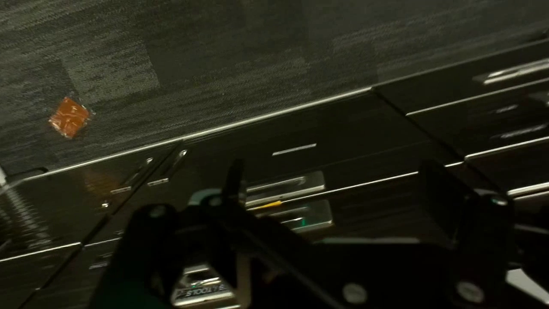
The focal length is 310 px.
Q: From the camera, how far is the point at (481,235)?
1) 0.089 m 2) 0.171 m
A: 1) 0.089 m
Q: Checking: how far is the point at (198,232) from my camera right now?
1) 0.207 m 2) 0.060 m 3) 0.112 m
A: 3) 0.112 m
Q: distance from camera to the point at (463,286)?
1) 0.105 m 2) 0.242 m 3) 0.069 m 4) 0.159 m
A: 3) 0.069 m
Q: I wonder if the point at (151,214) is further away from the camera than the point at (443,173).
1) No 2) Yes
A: 1) No
